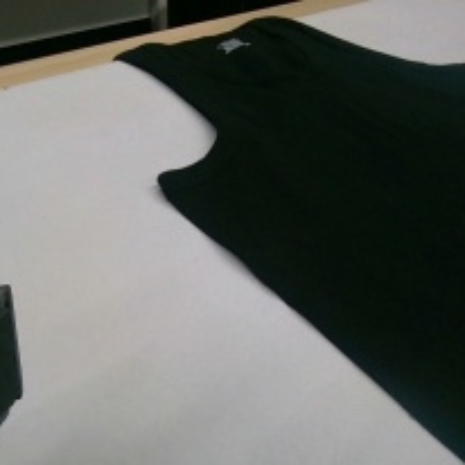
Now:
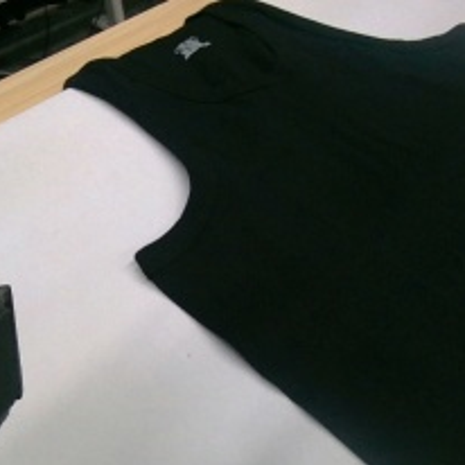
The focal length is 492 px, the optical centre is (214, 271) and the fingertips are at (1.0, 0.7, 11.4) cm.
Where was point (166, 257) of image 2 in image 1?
[186, 182]
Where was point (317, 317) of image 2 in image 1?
[321, 244]
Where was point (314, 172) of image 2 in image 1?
[332, 143]
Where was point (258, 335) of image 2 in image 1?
[264, 251]
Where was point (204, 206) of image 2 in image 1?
[226, 153]
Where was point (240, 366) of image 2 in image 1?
[243, 274]
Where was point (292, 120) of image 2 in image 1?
[317, 105]
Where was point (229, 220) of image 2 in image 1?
[248, 164]
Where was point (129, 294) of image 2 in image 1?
[146, 207]
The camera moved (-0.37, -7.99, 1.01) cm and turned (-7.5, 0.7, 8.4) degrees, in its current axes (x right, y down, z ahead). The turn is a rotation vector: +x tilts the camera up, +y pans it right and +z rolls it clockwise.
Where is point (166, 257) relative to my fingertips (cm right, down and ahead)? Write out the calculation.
Match in image 1: (186, 182)
Lens distortion: small
With the camera's turn undone = (186, 182) rotated by (7.5, -0.7, -8.4) degrees = (161, 119)
Disparity in y = 119 − 257 = -138 px
Pixels from centre = 119 − 271 = -152 px
Depth = (focal length × move down − pixels from centre × move ahead) ÷ disparity = (492 × (-7.99) − (-152) × 1.01) ÷ (-138) = (-3931.08 − (-153.52)) ÷ (-138) = -3777.56 ÷ (-138) = 27.4 cm
Right of the camera = (x − centre x) × depth ÷ focal length = (166 − 214) × 27.4 ÷ 492 = -2.7 cm
Down from the camera = (y − centre y) × depth ÷ focal length = (257 − 271) × 27.4 ÷ 492 = -0.8 cm
From the fingertips = (right, down, depth) − fingertips = (-2.7, -0.8, 27.4) − (1.0, 0.7, 11.4) = (-3.7, -1.5, 16.0) cm
Is that point where the fingertips would close? no
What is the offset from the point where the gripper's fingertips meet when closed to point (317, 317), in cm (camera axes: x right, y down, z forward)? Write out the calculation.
Match in image 1: (321, 244)
Lens distortion: small
With the camera's turn undone = (321, 244) rotated by (7.5, -0.7, -8.4) degrees = (307, 164)
Disparity in y = 164 − 317 = -153 px
Pixels from centre = 164 − 271 = -107 px
Depth = (focal length × move down − pixels from centre × move ahead) ÷ disparity = (492 × (-7.99) − (-107) × 1.01) ÷ (-153) = (-3931.08 − (-108.07)) ÷ (-153) = -3823.01 ÷ (-153) = 25.0 cm
Right of the camera = (x − centre x) × depth ÷ focal length = (317 − 214) × 25.0 ÷ 492 = 5.2 cm
Down from the camera = (y − centre y) × depth ÷ focal length = (317 − 271) × 25.0 ÷ 492 = 2.3 cm
From the fingertips = (right, down, depth) − fingertips = (5.2, 2.3, 25.0) − (1.0, 0.7, 11.4) = (4.2, 1.6, 13.6) cm
Is that point where the fingertips would close? no
